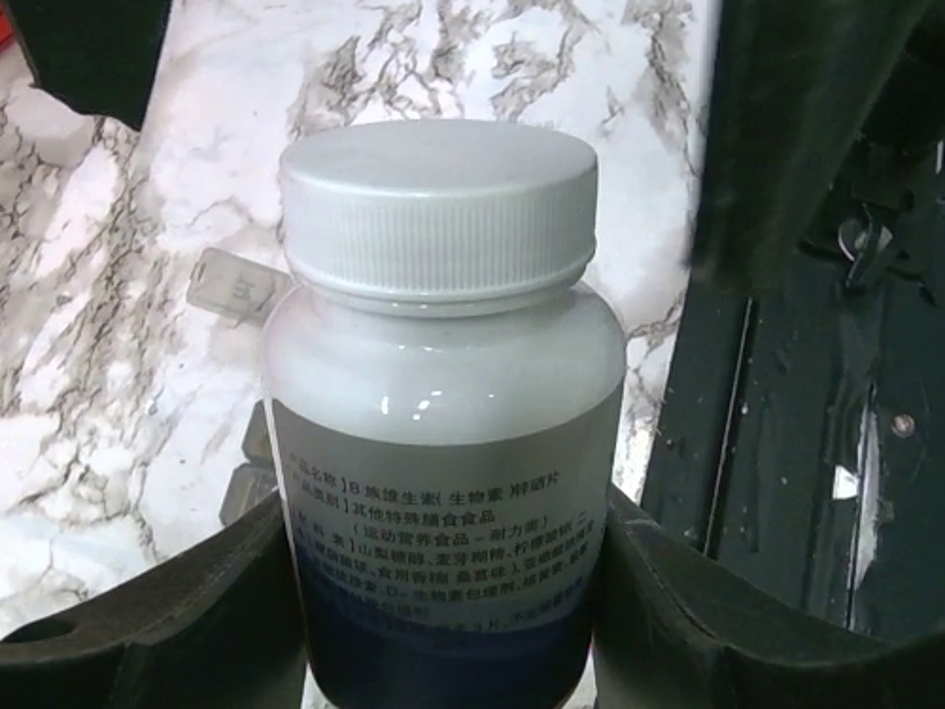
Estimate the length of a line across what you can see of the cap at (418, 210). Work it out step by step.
Physical size: about 3.5 cm
Edges: (284, 210), (594, 210)
Apparent size = 594 - 284 = 310 px
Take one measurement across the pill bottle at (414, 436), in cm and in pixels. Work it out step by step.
Physical size: about 4.5 cm
Edges: (273, 436), (615, 436)
Apparent size = 615 - 273 = 342 px
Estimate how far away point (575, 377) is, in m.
0.089
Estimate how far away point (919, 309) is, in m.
0.371
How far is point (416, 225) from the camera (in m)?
0.076
